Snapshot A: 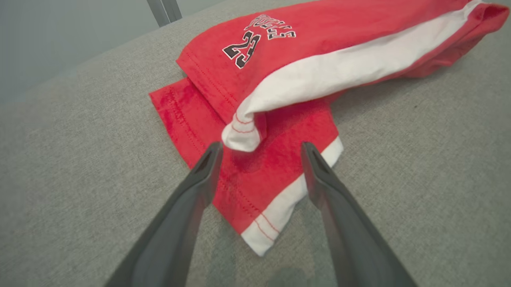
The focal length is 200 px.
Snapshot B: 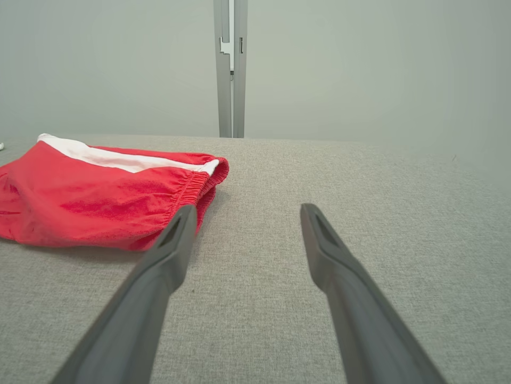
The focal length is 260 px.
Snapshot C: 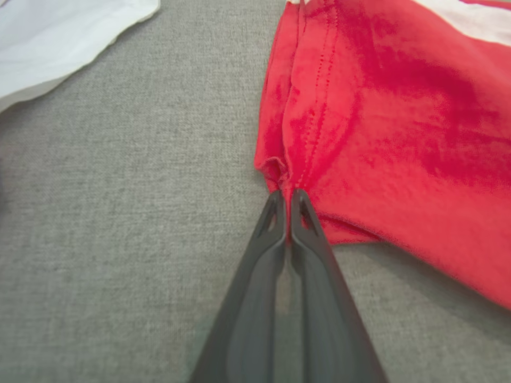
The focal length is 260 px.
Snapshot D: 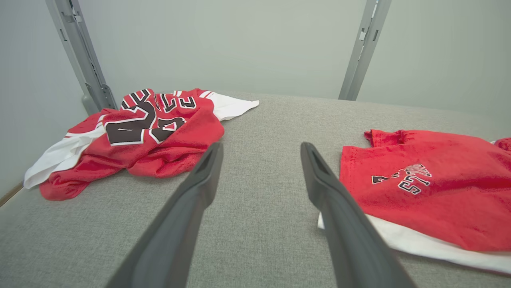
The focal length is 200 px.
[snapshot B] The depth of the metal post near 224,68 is 674mm.
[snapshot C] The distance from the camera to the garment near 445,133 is 104mm.
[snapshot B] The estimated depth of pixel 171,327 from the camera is 183mm.
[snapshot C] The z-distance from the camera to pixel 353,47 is 124mm.
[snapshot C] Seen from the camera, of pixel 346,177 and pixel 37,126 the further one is pixel 37,126.
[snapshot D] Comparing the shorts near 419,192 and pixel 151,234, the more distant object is the shorts near 419,192.
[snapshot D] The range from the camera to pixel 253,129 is 327mm.
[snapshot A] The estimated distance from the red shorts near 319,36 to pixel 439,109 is 126mm.
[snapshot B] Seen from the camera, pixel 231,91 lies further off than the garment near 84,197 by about 476mm.
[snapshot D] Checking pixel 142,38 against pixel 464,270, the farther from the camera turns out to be pixel 142,38.
